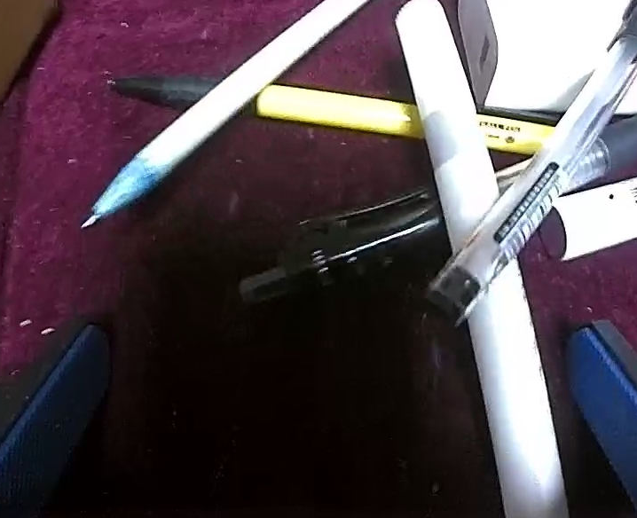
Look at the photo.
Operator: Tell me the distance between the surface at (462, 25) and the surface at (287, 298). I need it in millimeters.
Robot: ~96 millimeters.
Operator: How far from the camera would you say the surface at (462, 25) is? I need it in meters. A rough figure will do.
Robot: ~0.15 meters.
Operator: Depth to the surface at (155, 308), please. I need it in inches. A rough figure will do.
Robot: ~5 inches.
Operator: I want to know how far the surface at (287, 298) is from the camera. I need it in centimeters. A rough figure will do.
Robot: ~12 centimeters.
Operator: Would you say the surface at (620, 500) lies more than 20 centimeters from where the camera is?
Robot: No.
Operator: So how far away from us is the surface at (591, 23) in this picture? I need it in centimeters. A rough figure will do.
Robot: ~12 centimeters.
